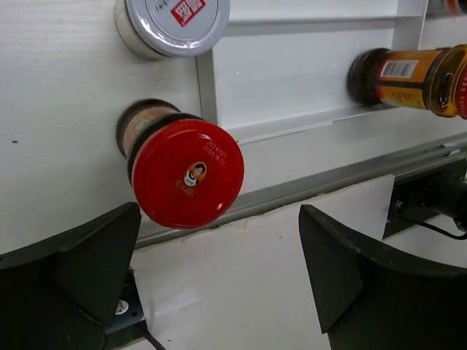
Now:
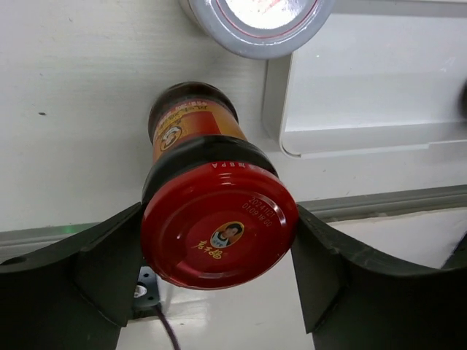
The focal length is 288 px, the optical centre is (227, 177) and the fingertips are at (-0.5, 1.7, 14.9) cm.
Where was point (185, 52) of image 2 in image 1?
[133, 77]
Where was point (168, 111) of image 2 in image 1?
[134, 115]
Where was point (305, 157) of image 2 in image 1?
[242, 142]
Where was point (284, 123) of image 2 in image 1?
[219, 117]
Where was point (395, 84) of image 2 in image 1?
[298, 83]
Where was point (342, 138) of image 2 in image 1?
[268, 127]
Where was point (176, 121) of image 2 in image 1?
[143, 117]
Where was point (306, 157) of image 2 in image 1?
[243, 142]
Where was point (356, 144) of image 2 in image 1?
[279, 129]
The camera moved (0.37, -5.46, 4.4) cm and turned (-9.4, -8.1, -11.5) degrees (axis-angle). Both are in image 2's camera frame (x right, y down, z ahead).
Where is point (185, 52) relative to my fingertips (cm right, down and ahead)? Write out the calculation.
Same point in image 1: (133, 77)
Lens distortion: small
Corrected for the turn = (133, 77) rotated by (9.4, 8.1, 11.5) degrees = (198, 11)
Disparity in y = 11 − 52 = -41 px
Pixels from centre = 11 − 177 = -166 px
Depth = (focal length × move down − pixels from centre × move ahead) / disparity = (288 × (-5.46) − (-166) × 4.4) / (-41) = (-1572.48 − (-730.4)) / (-41) = -842.08 / (-41) = 20.5 cm
Right of the camera = (x − centre x) × depth / focal length = (185 − 227) × 20.5 / 288 = -3.0 cm
Down from the camera = (y − centre y) × depth / focal length = (52 − 177) × 20.5 / 288 = -8.9 cm
Offset = (right, down, depth) − fingertips = (-3.0, -8.9, 20.5) − (-0.5, 1.7, 14.9) = (-2.5, -10.6, 5.6) cm
Would closing now pinch that exact spot? no
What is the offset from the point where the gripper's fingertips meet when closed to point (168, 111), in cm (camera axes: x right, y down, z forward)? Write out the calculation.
Same point in image 1: (134, 115)
Lens distortion: small
Corrected for the turn = (134, 115) rotated by (9.4, 8.1, 11.5) degrees = (192, 52)
Disparity in y = 52 − 111 = -59 px
Pixels from centre = 52 − 177 = -125 px
Depth = (focal length × move down − pixels from centre × move ahead) / disparity = (288 × (-5.46) − (-125) × 4.4) / (-59) = (-1572.48 − (-550)) / (-59) = -1022.48 / (-59) = 17.3 cm
Right of the camera = (x − centre x) × depth / focal length = (168 − 227) × 17.3 / 288 = -3.5 cm
Down from the camera = (y − centre y) × depth / focal length = (111 − 177) × 17.3 / 288 = -4.0 cm
Offset = (right, down, depth) − fingertips = (-3.5, -4.0, 17.3) − (-0.5, 1.7, 14.9) = (-3.0, -5.7, 2.4) cm
Would closing now pinch that exact spot? no
